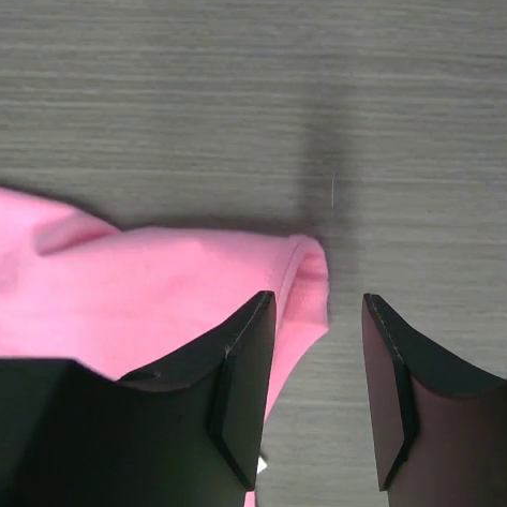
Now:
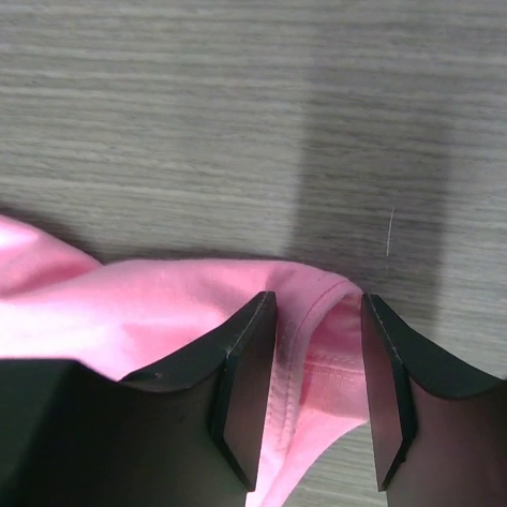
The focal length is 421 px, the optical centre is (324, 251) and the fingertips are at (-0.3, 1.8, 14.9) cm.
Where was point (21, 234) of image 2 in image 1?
[58, 211]
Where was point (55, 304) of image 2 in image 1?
[85, 262]
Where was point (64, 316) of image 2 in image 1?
[94, 270]
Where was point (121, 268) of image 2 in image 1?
[137, 234]
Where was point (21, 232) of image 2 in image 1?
[59, 210]
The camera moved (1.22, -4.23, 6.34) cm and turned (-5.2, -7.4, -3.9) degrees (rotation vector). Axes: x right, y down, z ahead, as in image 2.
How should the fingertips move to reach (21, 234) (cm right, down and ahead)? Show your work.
Same point in image 1: (58, 211)
Lens distortion: small
With the camera's turn undone = (58, 211) rotated by (5.2, 7.4, 3.9) degrees = (130, 161)
Parallax in x = 130 - 21 = 109 px
Pixels from centre = 130 - 324 = -194 px
Depth = (focal length · move right - pixels from centre · move ahead) / parallax = (421 · 1.22 - (-194) · 6.34) / 109 = (513.62 - (-1229.96)) / 109 = 1743.58 / 109 = 16.0 cm
Right of the camera = (x - centre x) · depth / focal length = (21 - 324) · 16.0 / 421 = -11.5 cm
Down from the camera = (y - centre y) · depth / focal length = (234 - 251) · 16.0 / 421 = -0.6 cm
Offset = (right, down, depth) - fingertips = (-11.5, -0.6, 16.0) - (-0.3, 1.8, 14.9) = (-11.2, -2.4, 1.1) cm
Between the fingers? no
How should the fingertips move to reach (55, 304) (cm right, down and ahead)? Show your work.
Same point in image 1: (85, 262)
Lens distortion: small
With the camera's turn undone = (85, 262) rotated by (5.2, 7.4, 3.9) degrees = (153, 211)
Parallax in x = 153 - 55 = 98 px
Pixels from centre = 153 - 324 = -171 px
Depth = (focal length · move right - pixels from centre · move ahead) / parallax = (421 · 1.22 - (-171) · 6.34) / 98 = (513.62 - (-1084.14)) / 98 = 1597.76 / 98 = 16.3 cm
Right of the camera ≈ -10.6 cm
Down from the camera ≈ 2.1 cm
Offset = (right, down, depth) - fingertips = (-10.6, 2.1, 16.3) - (-0.3, 1.8, 14.9) = (-10.3, 0.3, 1.4) cm
Between the fingers? no
